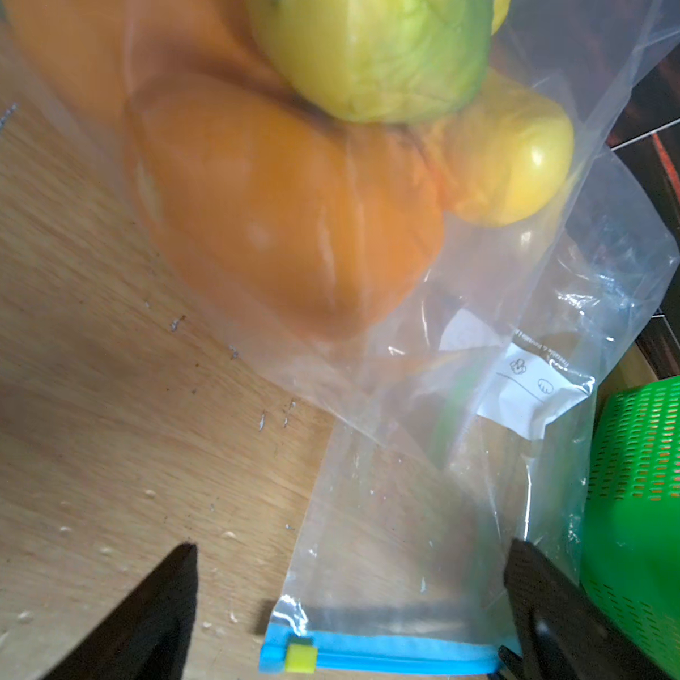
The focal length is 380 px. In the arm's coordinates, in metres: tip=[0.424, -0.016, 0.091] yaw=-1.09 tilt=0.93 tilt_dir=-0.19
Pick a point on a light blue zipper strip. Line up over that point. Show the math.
Light blue zipper strip: pixel (345, 653)
Going straight down, the gripper lands at: (222, 510)
Error right in the picture ≈ 0.064 m
Error up in the picture ≈ -0.067 m
Picture right, in the arm's axes = (cos(yaw), sin(yaw)) = (cos(-1.09), sin(-1.09)) = (0.462, -0.887)
Picture up, in the arm's axes = (-sin(yaw), cos(yaw)) = (0.887, 0.462)
Move = error right * picture right + error up * picture up = 0.064 * (0.462, -0.887) + (-0.067) * (0.887, 0.462) = (-0.030, -0.088) m
Goal = tip + move = (0.424, -0.016) + (-0.030, -0.088) = (0.394, -0.104) m
Length of the move = sqrt((-0.030)^2 + (-0.088)^2) = 0.093 m
Lined up to begin with (within 0.02 m)? 0.093 >= 0.02, so no
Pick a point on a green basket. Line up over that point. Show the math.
Green basket: pixel (678, 463)
Going straight down, the gripper lands at: (222, 510)
Error right in the picture ≈ 0.297 m
Error up in the picture ≈ 0.007 m
Picture right, in the arm's axes = (cos(yaw), sin(yaw)) = (cos(-1.09), sin(-1.09)) = (0.462, -0.887)
Picture up, in the arm's axes = (-sin(yaw), cos(yaw)) = (0.887, 0.462)
Move = error right * picture right + error up * picture up = 0.297 * (0.462, -0.887) + 0.007 * (0.887, 0.462) = (0.143, -0.260) m
Goal = tip + move = (0.424, -0.016) + (0.143, -0.260) = (0.567, -0.276) m
Length of the move = sqrt(0.143^2 + (-0.260)^2) = 0.297 m
Lined up to begin with (within 0.02 m)? 0.297 >= 0.02, so no
